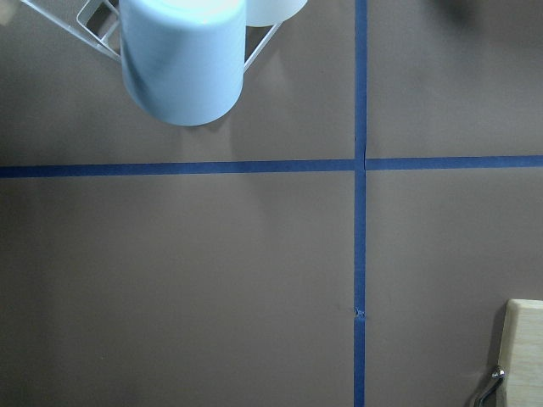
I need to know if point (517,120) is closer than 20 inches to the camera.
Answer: Yes.
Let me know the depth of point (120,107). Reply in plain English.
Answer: The distance from the camera to point (120,107) is 13.2 inches.
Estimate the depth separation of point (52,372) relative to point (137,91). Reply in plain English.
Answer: The depth of point (52,372) exceeds that of point (137,91) by 5.5 inches.
